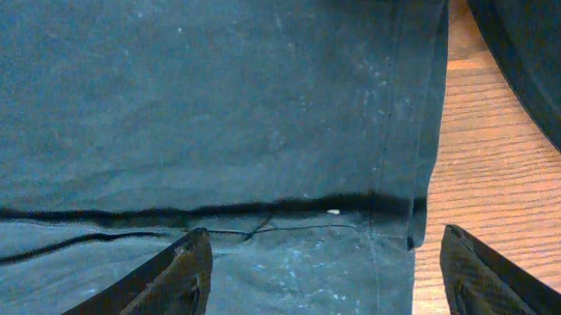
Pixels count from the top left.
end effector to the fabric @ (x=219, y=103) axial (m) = 0.114
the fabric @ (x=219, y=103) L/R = left
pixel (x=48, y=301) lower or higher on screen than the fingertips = lower
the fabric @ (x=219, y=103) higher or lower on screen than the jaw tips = higher
